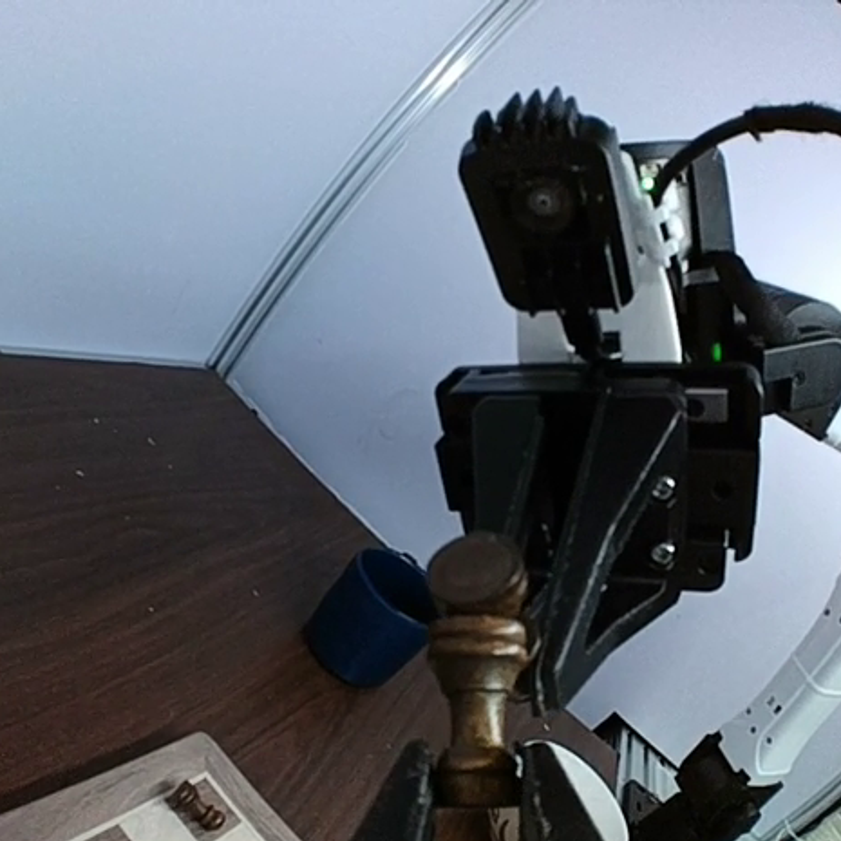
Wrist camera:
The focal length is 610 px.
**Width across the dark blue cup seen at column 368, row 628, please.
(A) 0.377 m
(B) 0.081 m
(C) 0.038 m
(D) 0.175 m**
B

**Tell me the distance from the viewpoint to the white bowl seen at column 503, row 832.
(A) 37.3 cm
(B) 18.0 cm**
A

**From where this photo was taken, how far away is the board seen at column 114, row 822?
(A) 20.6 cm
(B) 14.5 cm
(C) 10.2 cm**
A

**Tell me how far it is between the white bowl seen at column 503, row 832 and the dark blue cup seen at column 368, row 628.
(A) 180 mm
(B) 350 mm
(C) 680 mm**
A

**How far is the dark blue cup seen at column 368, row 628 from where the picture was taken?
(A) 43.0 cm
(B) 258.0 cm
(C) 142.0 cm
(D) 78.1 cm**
A

